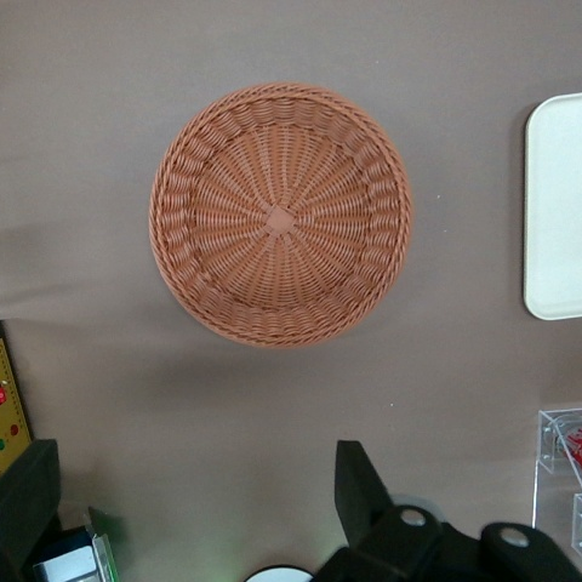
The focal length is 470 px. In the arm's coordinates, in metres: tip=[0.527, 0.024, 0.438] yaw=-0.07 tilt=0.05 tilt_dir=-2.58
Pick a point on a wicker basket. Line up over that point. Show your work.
Wicker basket: pixel (279, 215)
Spot straight below the gripper: (238, 271)
Gap right in the image ~ 0.049 m
Gap up in the image ~ 0.069 m
Image right, in the arm's axes = (cos(yaw), sin(yaw)) = (cos(-0.07), sin(-0.07)) = (0.998, -0.070)
Image up, in the arm's axes = (-sin(yaw), cos(yaw)) = (0.070, 0.998)
Move = gap right * image right + gap up * image up = 0.049 * (0.998, -0.070) + 0.069 * (0.070, 0.998) = (0.054, 0.065) m
Target = tip + move = (0.527, 0.024) + (0.054, 0.065) = (0.581, 0.089) m
Distance to move = sqrt(0.054**2 + 0.065**2) = 0.085 m
Lined up before the move (within 0.02 m)? 0.085 >= 0.02, so no
